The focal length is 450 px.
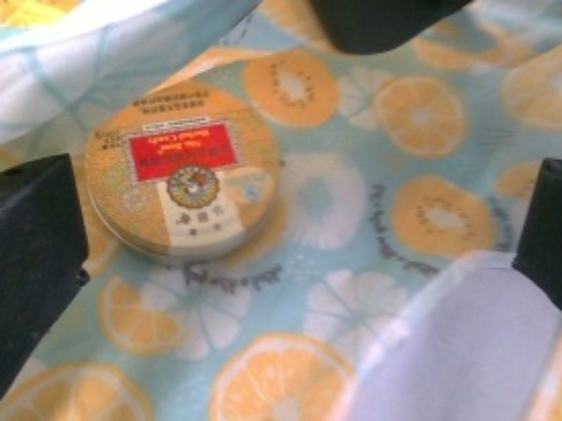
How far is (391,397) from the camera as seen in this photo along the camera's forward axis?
162 millimetres

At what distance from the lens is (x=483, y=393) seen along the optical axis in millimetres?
171

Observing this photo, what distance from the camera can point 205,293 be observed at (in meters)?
0.16

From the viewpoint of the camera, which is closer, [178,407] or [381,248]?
[178,407]

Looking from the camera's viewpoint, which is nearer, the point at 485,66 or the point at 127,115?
the point at 127,115

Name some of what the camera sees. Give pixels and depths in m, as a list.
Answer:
- round tin (182,170): 0.158 m

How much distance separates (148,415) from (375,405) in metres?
0.08

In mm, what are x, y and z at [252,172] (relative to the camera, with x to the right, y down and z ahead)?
(-11, -14, 163)

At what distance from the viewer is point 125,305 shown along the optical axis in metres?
0.15

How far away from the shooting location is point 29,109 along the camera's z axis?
2.74 inches

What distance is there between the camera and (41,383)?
139 millimetres

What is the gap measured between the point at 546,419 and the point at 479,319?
4.3 centimetres

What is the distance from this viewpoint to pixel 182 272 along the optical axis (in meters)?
0.17

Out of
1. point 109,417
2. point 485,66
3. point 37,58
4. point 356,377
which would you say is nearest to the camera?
point 37,58

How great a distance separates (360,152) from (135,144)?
0.326 ft

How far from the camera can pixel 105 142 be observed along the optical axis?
158mm

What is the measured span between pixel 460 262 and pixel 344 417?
0.256 ft

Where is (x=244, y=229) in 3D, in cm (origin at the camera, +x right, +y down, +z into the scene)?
(-1.3, 0.7, 15.4)
